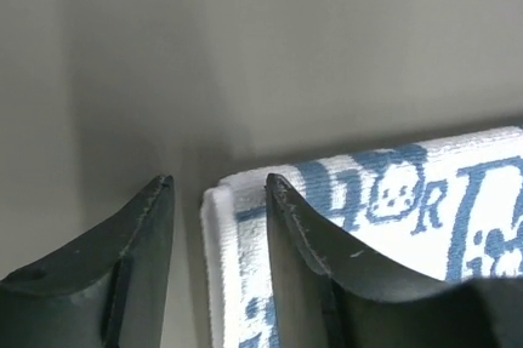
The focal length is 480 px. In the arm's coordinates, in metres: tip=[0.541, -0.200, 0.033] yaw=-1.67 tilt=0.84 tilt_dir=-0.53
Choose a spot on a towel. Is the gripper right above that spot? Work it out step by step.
Towel: pixel (498, 203)
Spot straight below the gripper: (207, 180)
Gap right in the image ≈ 0.131 m
Gap up in the image ≈ -0.021 m
Image right, in the arm's axes = (cos(yaw), sin(yaw)) = (cos(-1.67), sin(-1.67)) = (-0.099, -0.995)
Image up, in the arm's axes = (-sin(yaw), cos(yaw)) = (0.995, -0.099)
Move = gap right · image right + gap up · image up = 0.131 · (-0.099, -0.995) + (-0.021) · (0.995, -0.099) = (-0.034, -0.128) m
Target = tip + move = (0.541, -0.200) + (-0.034, -0.128) = (0.507, -0.328) m
Length of the move = √((-0.034)² + (-0.128)²) = 0.132 m
Lined up (within 0.02 m)? 0.132 ≥ 0.02, so no
